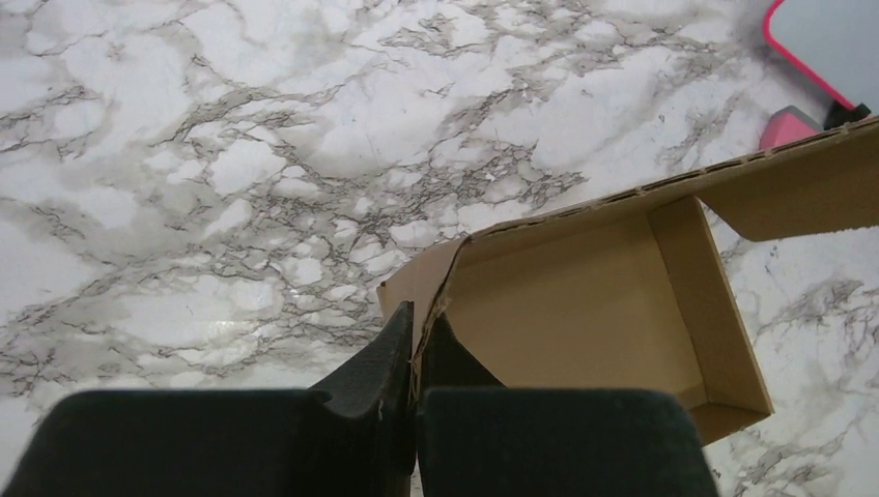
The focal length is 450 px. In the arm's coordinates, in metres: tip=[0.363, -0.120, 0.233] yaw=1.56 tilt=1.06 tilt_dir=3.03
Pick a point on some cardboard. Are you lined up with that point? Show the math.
Cardboard: at (580, 294)
Going straight down, the gripper lands at: (383, 324)
Offset right in the picture: about 0.165 m
Offset up in the picture: about 0.026 m
Picture right, in the arm's axes = (cos(yaw), sin(yaw)) = (cos(1.56), sin(1.56)) = (0.011, 1.000)
Picture up, in the arm's axes = (-sin(yaw), cos(yaw)) = (-1.000, 0.011)
Move = offset right * picture right + offset up * picture up = 0.165 * (0.011, 1.000) + 0.026 * (-1.000, 0.011) = (-0.024, 0.165) m
Goal = tip + move = (0.363, -0.120) + (-0.024, 0.165) = (0.339, 0.045) m
Length of the move = sqrt((-0.024)^2 + 0.165^2) = 0.167 m
Lined up (within 0.02 m)? 0.167 >= 0.02, so no
